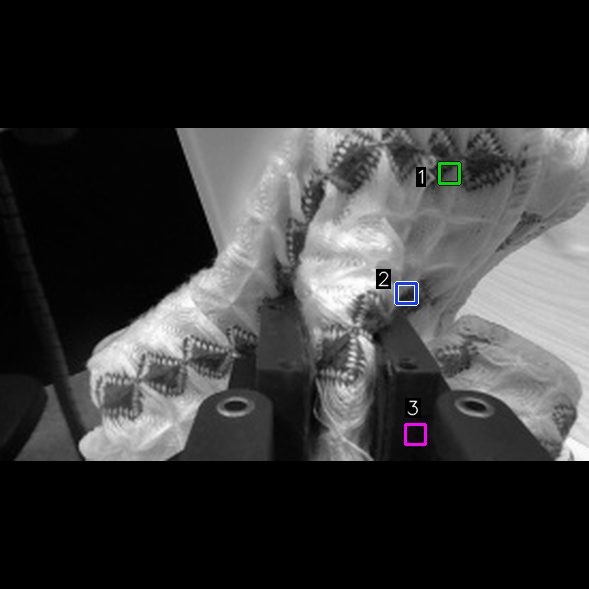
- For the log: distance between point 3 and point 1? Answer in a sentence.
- From point 3 to point 1 it is 4.7cm.
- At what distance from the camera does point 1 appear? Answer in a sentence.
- The range from the camera to point 1 is 8.7cm.
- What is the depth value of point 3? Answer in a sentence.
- In this image, the depth of point 3 is roughly 7.4cm.
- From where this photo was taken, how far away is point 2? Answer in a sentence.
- The camera sees point 2 at a depth of 9.8cm.
